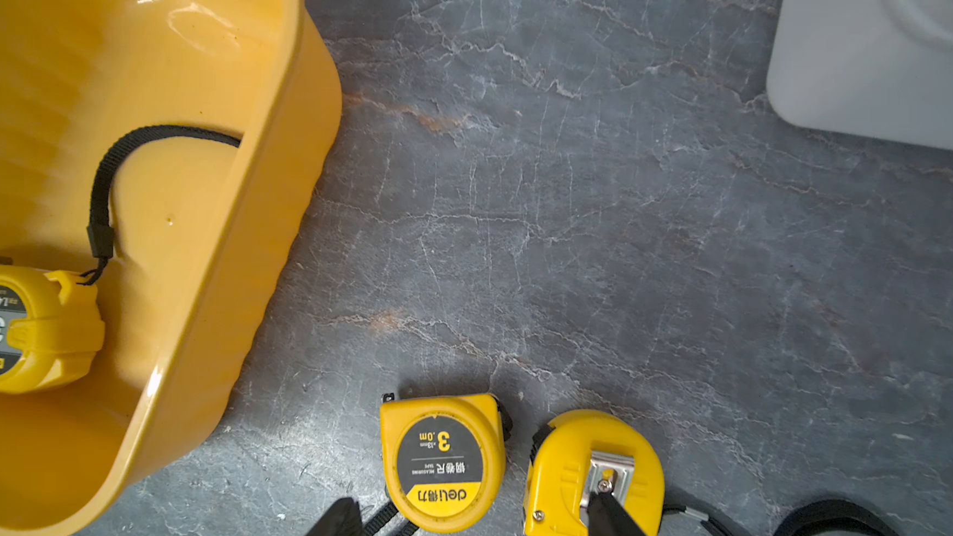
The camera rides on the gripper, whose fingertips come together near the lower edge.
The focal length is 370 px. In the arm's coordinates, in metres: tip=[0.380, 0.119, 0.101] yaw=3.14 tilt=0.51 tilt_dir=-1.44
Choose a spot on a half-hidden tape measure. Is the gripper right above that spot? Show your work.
Half-hidden tape measure: pixel (589, 454)
Where the gripper would land: (483, 449)
Gap right in the image ≈ 0.046 m
Gap up in the image ≈ -0.002 m
Image right, in the arm's axes = (cos(yaw), sin(yaw)) = (cos(3.14), sin(3.14)) = (-1.000, 0.002)
Image up, in the arm's axes = (-sin(yaw), cos(yaw)) = (-0.002, -1.000)
Move = gap right × image right + gap up × image up = 0.046 × (-1.000, 0.002) + (-0.002) × (-0.002, -1.000) = (-0.046, 0.002) m
Goal = tip + move = (0.380, 0.119) + (-0.046, 0.002) = (0.334, 0.121) m
Distance to move = √((-0.046)² + 0.002²) = 0.046 m
Lined up (within 0.02 m)? 0.046 ≥ 0.02, so no
